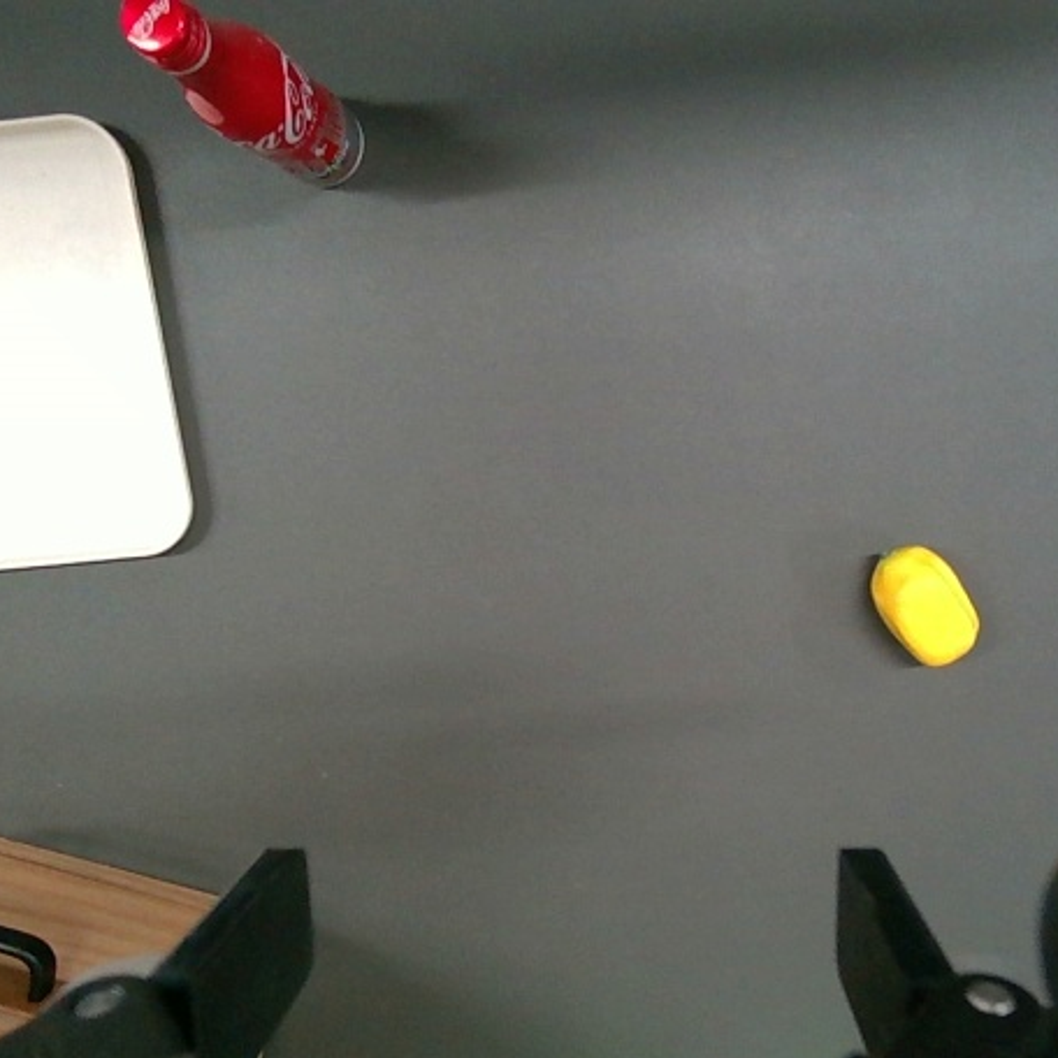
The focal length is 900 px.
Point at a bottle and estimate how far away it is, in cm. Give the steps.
Pixel: (249, 91)
Edges: (206, 124), (275, 45)
Size in pixels = √((275 − 206)² + (124 − 45)²) = 105 px
Physical size ≈ 5.1 cm
Depth = focal length × physical size / size in pixels = 900 × 5.1 / 105 = 43.7 cm
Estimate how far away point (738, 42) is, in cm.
52.1
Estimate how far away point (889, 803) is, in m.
0.612
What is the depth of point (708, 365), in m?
0.557
